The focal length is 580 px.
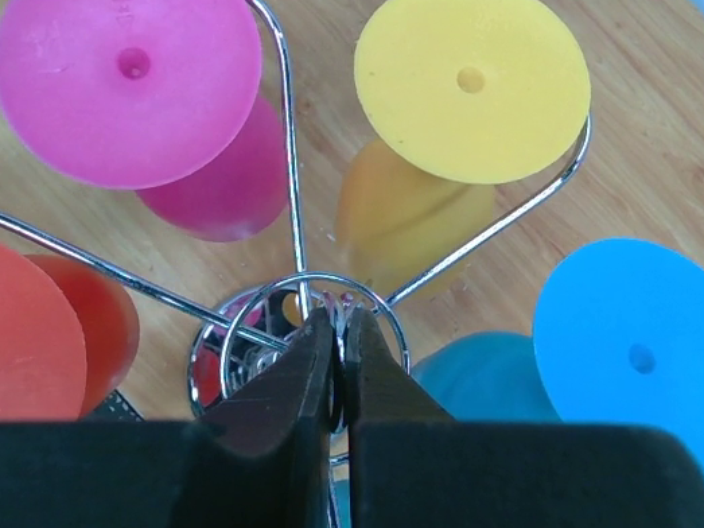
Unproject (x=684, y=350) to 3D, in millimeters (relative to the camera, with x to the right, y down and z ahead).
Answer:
(95, 25, 161)

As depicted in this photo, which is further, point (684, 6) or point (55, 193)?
point (684, 6)

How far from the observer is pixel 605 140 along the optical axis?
571 mm

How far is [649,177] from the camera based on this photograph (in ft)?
1.877

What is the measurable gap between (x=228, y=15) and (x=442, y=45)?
0.067 metres

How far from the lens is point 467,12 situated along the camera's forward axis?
7.12 inches

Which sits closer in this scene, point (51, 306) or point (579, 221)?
point (51, 306)

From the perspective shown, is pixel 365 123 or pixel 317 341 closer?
pixel 317 341

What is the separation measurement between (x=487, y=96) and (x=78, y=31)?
12.5cm

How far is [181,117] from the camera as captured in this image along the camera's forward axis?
0.569 feet

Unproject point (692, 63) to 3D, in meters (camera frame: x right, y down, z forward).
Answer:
(0.370, -0.217, 0.606)

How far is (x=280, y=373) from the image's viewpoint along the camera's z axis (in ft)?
0.323

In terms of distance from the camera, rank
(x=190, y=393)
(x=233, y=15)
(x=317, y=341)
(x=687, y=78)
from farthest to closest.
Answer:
(x=687, y=78) → (x=190, y=393) → (x=233, y=15) → (x=317, y=341)

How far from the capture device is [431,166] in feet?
0.560

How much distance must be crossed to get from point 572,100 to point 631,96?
1.577 feet

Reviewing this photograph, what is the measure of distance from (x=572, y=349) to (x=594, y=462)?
13.8 centimetres

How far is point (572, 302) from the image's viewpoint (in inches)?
6.52

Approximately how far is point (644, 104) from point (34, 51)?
587 mm

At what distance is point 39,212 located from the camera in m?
0.472

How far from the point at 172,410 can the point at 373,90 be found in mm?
365

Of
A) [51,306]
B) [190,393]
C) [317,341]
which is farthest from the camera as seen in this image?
[190,393]

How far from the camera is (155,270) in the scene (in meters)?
0.479

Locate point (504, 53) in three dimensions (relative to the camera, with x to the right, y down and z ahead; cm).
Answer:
(4.8, -6.7, 17.9)
